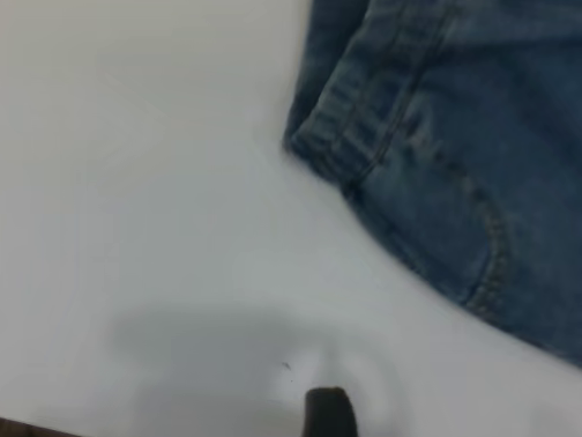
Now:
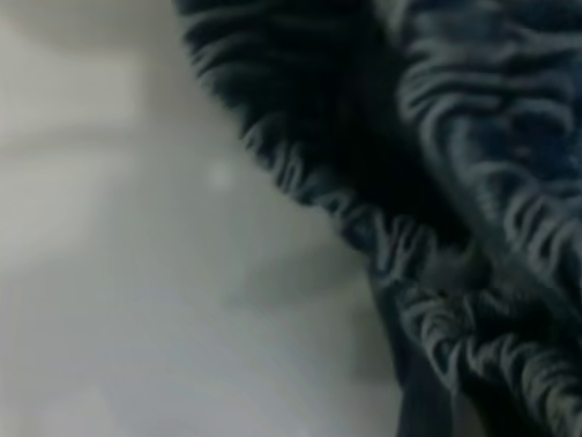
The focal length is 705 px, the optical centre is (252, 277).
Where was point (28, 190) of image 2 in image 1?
[241, 121]
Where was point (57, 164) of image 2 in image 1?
[253, 112]
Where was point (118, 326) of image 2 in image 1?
[271, 176]
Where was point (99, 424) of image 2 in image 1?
[260, 215]
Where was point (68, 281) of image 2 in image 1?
[253, 156]
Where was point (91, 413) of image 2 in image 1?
[257, 210]
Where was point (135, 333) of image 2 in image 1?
[278, 180]
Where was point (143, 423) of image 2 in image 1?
[279, 218]
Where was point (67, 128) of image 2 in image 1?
[258, 100]
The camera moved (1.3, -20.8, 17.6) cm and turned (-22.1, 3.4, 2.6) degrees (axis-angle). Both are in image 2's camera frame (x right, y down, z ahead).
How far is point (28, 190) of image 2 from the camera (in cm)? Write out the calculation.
Match in image 1: (241, 121)
Lens distortion: small
With the camera's turn undone = (241, 121) rotated by (22.1, -3.4, -2.6) degrees = (177, -208)
Shift in y = -208 - 190 = -398 px
Pixels from centre = -208 - 277 = -485 px
Depth = (focal length * move down - pixels from centre * move ahead) / shift = (705 * (-20.8) - (-485) * 17.6) / (-398) = (-14664 - (-8536)) / (-398) = -6128 / (-398) = 15.4 cm
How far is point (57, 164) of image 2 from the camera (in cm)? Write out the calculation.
Match in image 1: (253, 112)
Lens distortion: small
With the camera's turn undone = (253, 112) rotated by (22.1, -3.4, -2.6) degrees = (191, -221)
Shift in y = -221 - 164 = -385 px
Pixels from centre = -221 - 277 = -498 px
Depth = (focal length * move down - pixels from centre * move ahead) / shift = (705 * (-20.8) - (-498) * 17.6) / (-385) = (-14664 - (-8764.8)) / (-385) = -5899.2 / (-385) = 15.3 cm
